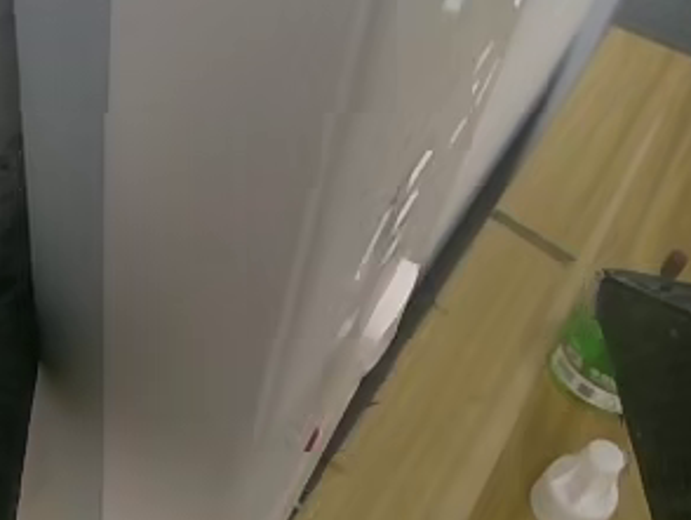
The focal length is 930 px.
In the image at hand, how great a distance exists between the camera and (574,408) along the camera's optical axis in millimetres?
392

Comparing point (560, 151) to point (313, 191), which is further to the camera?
point (560, 151)

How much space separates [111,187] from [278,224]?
0.01 m

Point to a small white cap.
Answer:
(579,492)

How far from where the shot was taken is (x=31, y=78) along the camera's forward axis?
0.213 ft

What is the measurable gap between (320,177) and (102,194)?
1.7 cm

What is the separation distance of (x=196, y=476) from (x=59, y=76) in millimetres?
47

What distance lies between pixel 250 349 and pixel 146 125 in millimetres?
24

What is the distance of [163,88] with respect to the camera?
0.205 feet

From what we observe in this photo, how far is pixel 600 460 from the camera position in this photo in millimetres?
337

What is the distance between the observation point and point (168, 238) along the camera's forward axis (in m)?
0.07

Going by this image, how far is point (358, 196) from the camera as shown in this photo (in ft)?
0.32

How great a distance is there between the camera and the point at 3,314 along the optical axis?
74mm

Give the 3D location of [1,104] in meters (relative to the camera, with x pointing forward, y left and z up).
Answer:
(0.083, 0.032, 0.014)

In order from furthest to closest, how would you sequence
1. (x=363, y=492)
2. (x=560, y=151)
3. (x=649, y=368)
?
(x=560, y=151) > (x=363, y=492) > (x=649, y=368)

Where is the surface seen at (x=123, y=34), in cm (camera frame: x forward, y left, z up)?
(6.0, 1.5, 1.5)

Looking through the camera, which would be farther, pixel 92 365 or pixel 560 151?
pixel 560 151

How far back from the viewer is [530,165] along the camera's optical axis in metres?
0.48
